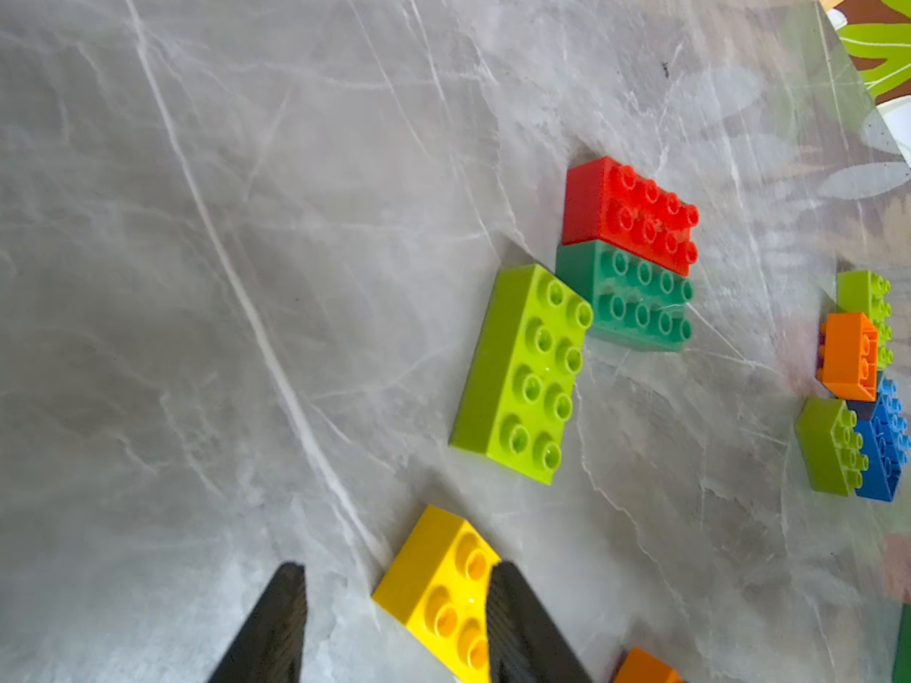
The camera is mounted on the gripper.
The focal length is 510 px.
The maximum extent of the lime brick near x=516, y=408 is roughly 6 cm.
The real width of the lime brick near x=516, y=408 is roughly 4 cm.
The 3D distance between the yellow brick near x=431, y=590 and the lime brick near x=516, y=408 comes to 6 cm.
